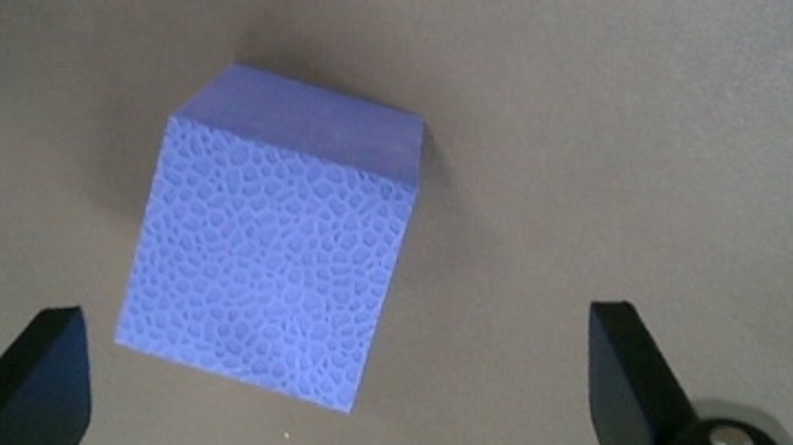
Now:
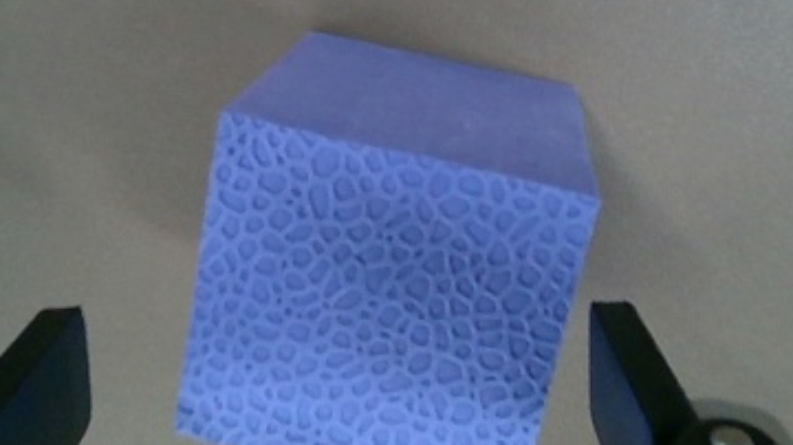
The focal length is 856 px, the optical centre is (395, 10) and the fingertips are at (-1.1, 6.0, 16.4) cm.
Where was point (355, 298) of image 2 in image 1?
[251, 249]
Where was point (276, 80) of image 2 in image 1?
[207, 96]
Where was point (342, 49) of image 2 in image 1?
[256, 78]
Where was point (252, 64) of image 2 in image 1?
[186, 84]
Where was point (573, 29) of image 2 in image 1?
[424, 75]
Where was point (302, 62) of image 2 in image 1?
[226, 85]
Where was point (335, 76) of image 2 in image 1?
[250, 97]
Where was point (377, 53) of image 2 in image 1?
[281, 83]
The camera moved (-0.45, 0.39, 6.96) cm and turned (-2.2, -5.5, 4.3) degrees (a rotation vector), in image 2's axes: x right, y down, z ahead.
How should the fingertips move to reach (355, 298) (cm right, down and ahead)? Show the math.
In image 1: (251, 249)
Lens distortion: small
Corrected for the turn = (251, 249) rotated by (2.2, 5.5, -4.3) degrees = (352, 218)
Shift in y = 218 - 298 = -80 px
Pixels from centre = 218 - 10 = 208 px
Depth = (focal length * move down - pixels from centre * move ahead) / shift = (856 * 0.39 - 208 * 6.96) / (-80) = (333.84 - 1447.68) / (-80) = -1113.84 / (-80) = 13.9 cm
Right of the camera = (x - centre x) * depth / focal length = (355 - 395) * 13.9 / 856 = -0.6 cm
Down from the camera = (y - centre y) * depth / focal length = (298 - 10) * 13.9 / 856 = 4.7 cm
From the fingertips = (right, down, depth) - fingertips = (-0.6, 4.7, 13.9) - (-1.1, 6.0, 16.4) = (0.5, -1.3, -2.5) cm
Would closing now pinch that exact spot? maybe
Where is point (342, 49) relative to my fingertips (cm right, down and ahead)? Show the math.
In image 1: (256, 78)
Lens distortion: small
Corrected for the turn = (256, 78) rotated by (2.2, 5.5, -4.3) degrees = (344, 52)
Shift in y = 52 - 49 = 3 px, too small to triangulate
Depth ≈ 18.0 cm
Right of the camera = (x - centre x) * depth / focal length = (342 - 395) * 18.0 / 856 = -1.1 cm
Down from the camera = (y - centre y) * depth / focal length = (49 - 10) * 18.0 / 856 = 0.8 cm
From the fingertips = (right, down, depth) - fingertips = (-1.1, 0.8, 18.0) - (-1.1, 6.0, 16.4) = (0.0, -5.2, 1.6) cm
Would closing now pinch that exact spot? no
